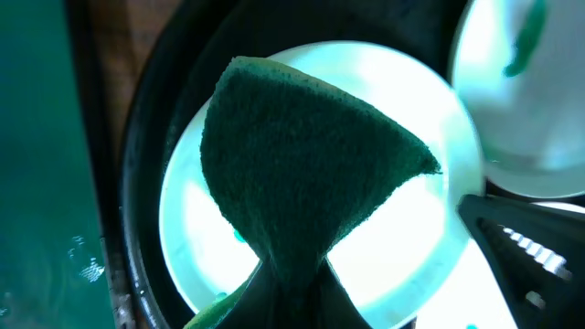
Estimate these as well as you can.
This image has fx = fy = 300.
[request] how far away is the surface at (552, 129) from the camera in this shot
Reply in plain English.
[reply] The surface at (552, 129) lies at roughly 21.2 cm from the camera.
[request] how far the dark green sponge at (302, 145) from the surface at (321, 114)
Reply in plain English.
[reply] The actual distance between the dark green sponge at (302, 145) and the surface at (321, 114) is close to 1.0 cm.
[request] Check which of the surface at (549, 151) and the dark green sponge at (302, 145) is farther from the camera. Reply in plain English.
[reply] Out of the surface at (549, 151) and the dark green sponge at (302, 145), the one further from the camera is the surface at (549, 151).
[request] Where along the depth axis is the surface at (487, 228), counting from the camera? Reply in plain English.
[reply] The surface at (487, 228) lies at roughly 17.1 cm from the camera.
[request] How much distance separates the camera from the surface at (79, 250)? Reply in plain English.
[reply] The estimated depth of the surface at (79, 250) from the camera is 15.8 cm.
